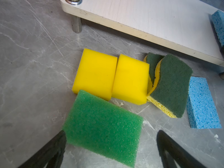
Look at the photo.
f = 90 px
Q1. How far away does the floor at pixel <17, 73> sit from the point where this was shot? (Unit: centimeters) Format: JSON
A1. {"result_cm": 17.3}

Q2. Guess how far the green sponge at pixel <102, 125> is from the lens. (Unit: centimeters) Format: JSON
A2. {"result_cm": 14.1}

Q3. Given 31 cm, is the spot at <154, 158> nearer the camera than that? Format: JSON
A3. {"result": true}

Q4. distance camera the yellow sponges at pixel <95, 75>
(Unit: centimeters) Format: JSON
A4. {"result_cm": 17.8}

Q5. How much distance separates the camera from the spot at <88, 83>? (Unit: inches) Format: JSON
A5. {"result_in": 6.7}

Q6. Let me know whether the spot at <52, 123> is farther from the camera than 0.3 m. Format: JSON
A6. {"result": false}

